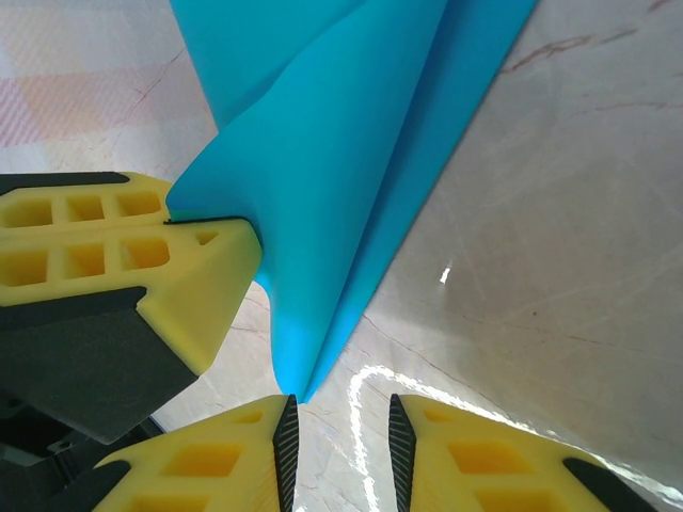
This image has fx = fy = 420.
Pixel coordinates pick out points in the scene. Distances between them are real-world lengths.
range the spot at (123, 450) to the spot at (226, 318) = 4.8 cm
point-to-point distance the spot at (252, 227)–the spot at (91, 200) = 4.1 cm
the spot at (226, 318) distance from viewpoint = 11.2 cm
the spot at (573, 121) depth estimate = 6.2 cm
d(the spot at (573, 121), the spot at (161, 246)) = 8.9 cm
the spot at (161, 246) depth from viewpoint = 10.1 cm
